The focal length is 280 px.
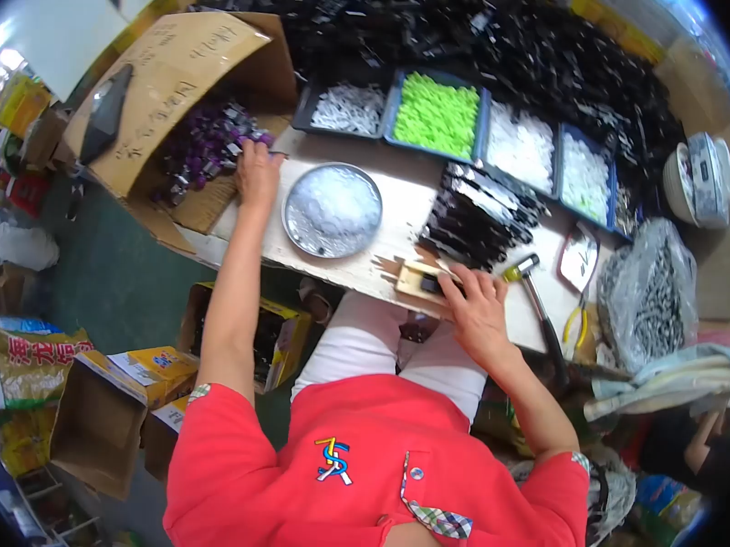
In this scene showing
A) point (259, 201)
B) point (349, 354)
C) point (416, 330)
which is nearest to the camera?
point (259, 201)

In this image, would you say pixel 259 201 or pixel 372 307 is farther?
pixel 372 307

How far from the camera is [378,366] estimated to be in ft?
1.57

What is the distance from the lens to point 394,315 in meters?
0.51

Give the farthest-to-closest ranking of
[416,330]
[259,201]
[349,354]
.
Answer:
[416,330]
[349,354]
[259,201]

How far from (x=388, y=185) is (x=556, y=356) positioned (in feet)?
1.29

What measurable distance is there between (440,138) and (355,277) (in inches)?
9.66

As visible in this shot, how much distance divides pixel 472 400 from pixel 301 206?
476 millimetres

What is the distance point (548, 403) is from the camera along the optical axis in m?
0.29

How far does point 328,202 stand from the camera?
39.5 centimetres

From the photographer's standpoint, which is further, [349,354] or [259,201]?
[349,354]

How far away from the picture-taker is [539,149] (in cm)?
37.5

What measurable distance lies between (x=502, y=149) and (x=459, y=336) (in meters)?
0.31

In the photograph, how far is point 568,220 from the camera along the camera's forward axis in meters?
0.40

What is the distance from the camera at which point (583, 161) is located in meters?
0.37

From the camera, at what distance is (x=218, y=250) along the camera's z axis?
414mm

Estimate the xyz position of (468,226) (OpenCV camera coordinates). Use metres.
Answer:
(0.139, -0.063, 0.357)

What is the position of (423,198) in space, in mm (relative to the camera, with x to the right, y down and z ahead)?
(91, -114, 415)

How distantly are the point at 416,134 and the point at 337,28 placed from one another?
0.21m

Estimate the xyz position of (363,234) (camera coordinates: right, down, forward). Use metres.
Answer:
(-0.001, -0.056, 0.403)

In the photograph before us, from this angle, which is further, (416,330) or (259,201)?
(416,330)

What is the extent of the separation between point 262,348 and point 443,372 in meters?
0.47

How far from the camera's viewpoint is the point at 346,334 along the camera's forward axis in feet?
1.57
